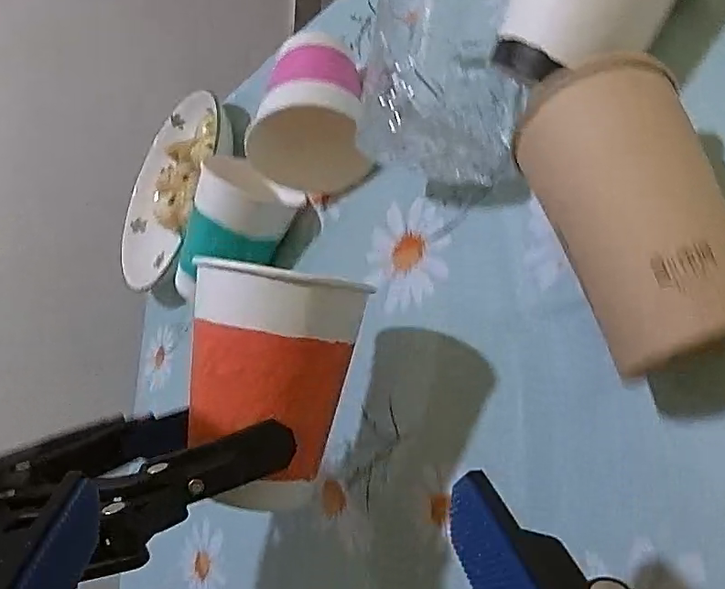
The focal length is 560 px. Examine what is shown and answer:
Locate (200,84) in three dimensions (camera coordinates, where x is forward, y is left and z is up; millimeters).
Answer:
(1037, 310, 425)

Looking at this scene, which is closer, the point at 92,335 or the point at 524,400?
the point at 524,400

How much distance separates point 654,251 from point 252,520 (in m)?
0.290

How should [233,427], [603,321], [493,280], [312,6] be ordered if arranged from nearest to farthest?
1. [603,321]
2. [233,427]
3. [493,280]
4. [312,6]

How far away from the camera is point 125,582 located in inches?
17.64

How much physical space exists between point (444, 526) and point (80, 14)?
107.2 centimetres

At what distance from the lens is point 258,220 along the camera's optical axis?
0.345 meters

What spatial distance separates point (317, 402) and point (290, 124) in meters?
0.164

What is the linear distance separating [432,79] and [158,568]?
0.419 metres

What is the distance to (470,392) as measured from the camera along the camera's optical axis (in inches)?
9.57

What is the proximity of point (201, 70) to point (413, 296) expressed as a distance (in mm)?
955

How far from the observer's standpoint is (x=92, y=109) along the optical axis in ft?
2.813

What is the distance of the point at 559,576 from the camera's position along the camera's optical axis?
8.0 cm

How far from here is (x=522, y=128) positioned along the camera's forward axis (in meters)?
0.178

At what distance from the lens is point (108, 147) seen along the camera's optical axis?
0.862 metres

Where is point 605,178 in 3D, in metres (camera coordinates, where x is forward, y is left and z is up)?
(0.153, -0.072, 0.035)

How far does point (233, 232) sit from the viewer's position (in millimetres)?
346

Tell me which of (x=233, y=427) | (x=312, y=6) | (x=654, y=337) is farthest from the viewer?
(x=312, y=6)

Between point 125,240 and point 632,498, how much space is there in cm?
54.0

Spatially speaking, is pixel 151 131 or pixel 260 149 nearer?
pixel 260 149

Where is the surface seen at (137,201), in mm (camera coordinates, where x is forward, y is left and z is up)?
(587, 247, 108)

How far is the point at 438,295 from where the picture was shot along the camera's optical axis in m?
0.273

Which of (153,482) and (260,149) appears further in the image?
(260,149)
